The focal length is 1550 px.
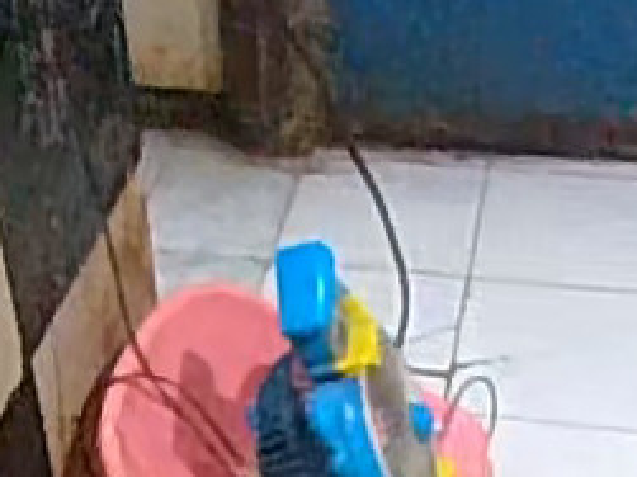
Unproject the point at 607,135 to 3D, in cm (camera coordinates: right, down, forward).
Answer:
(44.7, -15.9, 245.6)

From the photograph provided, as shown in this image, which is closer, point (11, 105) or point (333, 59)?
point (11, 105)

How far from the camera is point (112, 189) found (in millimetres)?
1399

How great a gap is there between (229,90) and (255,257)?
0.26 meters

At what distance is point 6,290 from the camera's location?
1.26 m

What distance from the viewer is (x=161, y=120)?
2283 mm

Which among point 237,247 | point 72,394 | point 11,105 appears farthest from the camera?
point 237,247

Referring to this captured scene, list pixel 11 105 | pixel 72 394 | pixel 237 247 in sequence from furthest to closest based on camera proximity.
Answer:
pixel 237 247 > pixel 72 394 > pixel 11 105

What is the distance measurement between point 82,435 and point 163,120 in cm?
96.3

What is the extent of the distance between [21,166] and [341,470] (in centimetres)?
40.0

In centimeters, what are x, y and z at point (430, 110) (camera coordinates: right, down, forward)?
(17.1, -19.8, 242.3)

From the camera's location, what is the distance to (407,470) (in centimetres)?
139.9

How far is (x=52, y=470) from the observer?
1400mm

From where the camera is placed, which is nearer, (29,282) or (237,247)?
(29,282)

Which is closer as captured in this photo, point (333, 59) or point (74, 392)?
point (74, 392)

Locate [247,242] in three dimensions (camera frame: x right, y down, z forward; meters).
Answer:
(-0.106, 0.006, 2.309)

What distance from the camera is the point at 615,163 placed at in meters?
2.41

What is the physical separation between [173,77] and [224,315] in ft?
4.00

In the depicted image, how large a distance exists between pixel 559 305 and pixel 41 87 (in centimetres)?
103.9

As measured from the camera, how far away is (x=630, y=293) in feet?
7.03

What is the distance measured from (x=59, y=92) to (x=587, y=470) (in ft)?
3.02

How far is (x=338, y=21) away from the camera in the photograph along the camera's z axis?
229.7 cm

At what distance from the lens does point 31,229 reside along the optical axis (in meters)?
1.29
